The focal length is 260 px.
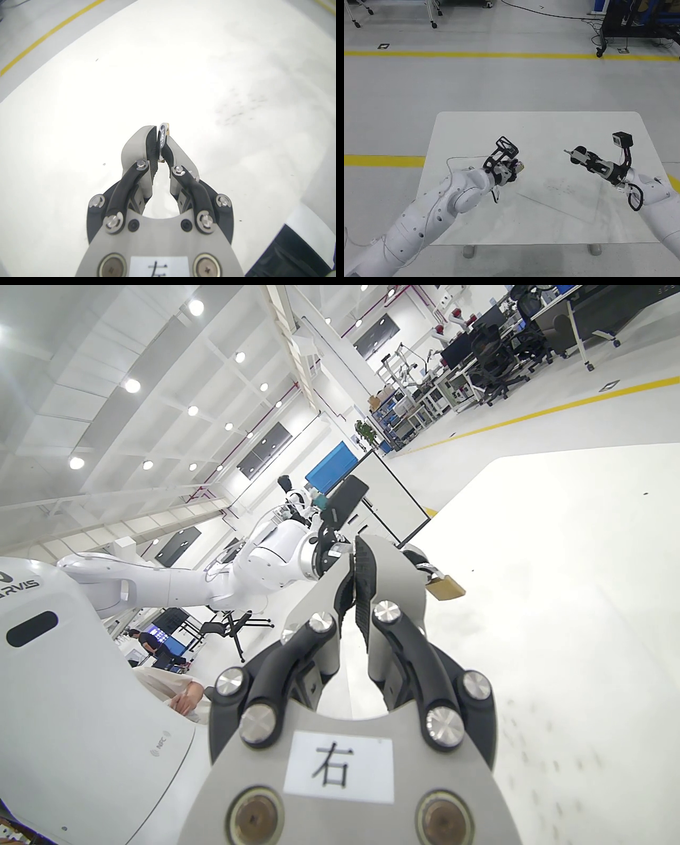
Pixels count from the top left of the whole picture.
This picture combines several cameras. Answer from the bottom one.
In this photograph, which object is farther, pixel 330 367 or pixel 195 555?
pixel 195 555

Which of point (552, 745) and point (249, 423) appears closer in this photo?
point (552, 745)

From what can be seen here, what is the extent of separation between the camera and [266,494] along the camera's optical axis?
6012 mm

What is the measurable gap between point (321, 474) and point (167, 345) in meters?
3.00

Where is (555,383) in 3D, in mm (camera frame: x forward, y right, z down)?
(2535, 2250, -1827)

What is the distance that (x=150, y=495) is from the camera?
5037mm

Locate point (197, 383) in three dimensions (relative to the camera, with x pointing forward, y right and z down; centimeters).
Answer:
(399.5, -239.3, -282.2)

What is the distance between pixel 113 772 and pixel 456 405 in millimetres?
6088

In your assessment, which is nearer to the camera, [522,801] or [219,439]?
[522,801]

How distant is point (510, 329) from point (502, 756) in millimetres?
5182

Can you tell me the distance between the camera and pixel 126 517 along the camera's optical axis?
4.91 meters

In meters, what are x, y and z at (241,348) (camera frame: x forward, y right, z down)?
(4.159, -1.730, -3.552)

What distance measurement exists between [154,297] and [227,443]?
11.680 feet

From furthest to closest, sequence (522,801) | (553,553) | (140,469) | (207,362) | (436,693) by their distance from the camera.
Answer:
(140,469) > (207,362) > (553,553) > (522,801) > (436,693)

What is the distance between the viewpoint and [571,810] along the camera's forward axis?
0.517 feet

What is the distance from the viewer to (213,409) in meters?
4.82

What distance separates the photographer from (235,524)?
599.9 centimetres

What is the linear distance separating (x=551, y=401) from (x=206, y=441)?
5885 mm

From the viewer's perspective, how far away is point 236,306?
339.6cm

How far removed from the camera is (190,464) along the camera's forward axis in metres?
5.49

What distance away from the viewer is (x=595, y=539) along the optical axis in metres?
0.29

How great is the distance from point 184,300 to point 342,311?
380.3cm

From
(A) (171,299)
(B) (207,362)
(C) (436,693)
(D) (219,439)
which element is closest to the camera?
(C) (436,693)
